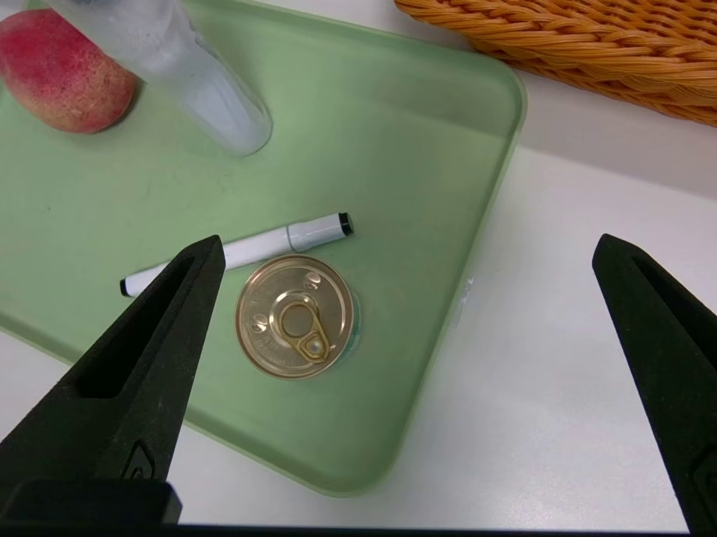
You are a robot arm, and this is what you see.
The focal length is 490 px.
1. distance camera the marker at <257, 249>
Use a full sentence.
The marker at <257, 249> appears at a camera distance of 0.291 m.
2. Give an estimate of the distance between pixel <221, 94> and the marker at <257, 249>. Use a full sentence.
The direct distance between pixel <221, 94> and the marker at <257, 249> works out to 0.089 m.
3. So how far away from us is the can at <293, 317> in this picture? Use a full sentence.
The can at <293, 317> has a depth from the camera of 0.259 m.
